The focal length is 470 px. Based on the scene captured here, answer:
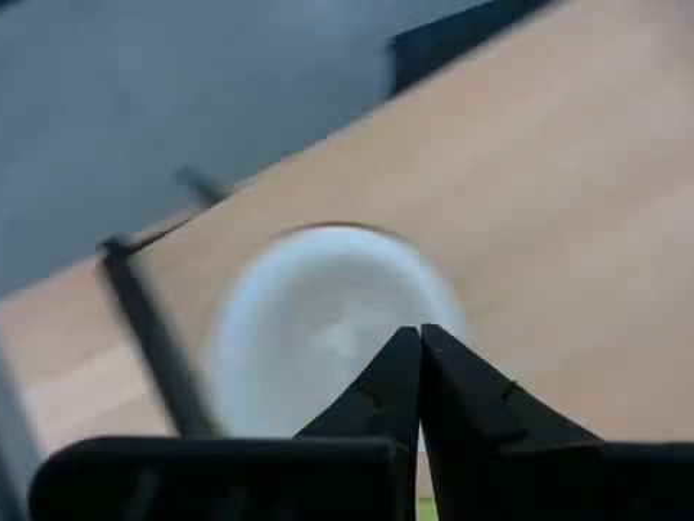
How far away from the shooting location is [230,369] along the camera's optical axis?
28.0cm

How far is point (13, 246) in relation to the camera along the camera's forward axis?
1318 mm

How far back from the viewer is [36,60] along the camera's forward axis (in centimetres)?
139.4

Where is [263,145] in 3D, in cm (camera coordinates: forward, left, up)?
(131.4, 22.7, 31.7)

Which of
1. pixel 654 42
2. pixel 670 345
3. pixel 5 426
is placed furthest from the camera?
pixel 5 426

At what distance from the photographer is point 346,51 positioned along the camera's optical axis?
4.412 feet

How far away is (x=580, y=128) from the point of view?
290mm

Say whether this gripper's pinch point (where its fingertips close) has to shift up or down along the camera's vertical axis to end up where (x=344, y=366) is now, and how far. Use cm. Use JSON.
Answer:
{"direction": "down", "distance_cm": 4.2}

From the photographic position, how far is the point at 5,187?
4.410 feet

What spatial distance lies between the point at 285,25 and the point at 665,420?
1.40 metres

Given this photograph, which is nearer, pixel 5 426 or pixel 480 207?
pixel 480 207

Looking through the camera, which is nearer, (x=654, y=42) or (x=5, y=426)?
(x=654, y=42)

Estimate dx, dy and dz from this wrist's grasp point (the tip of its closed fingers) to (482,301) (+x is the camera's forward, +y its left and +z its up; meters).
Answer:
(0.169, -0.064, -0.005)

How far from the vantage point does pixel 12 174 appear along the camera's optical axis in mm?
1348

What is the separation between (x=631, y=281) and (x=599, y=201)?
2.07 inches

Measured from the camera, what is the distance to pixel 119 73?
4.496 feet

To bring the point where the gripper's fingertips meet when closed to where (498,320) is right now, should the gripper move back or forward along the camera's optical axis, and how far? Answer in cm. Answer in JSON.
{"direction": "forward", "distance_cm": 16.7}

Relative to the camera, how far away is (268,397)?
27.7 cm

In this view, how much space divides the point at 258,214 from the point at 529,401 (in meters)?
0.25

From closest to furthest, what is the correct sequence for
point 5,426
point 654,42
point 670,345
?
point 670,345, point 654,42, point 5,426

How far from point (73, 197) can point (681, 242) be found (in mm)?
1427

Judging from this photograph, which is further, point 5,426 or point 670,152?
point 5,426

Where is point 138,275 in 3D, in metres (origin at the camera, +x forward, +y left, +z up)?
(0.294, 0.127, -0.009)

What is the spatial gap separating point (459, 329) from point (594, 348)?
8.2cm

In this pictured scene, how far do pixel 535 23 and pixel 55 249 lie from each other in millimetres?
1360

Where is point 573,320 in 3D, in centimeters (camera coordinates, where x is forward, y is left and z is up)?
(27.2, -13.6, -3.6)

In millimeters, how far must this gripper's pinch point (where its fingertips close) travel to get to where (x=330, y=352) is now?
175
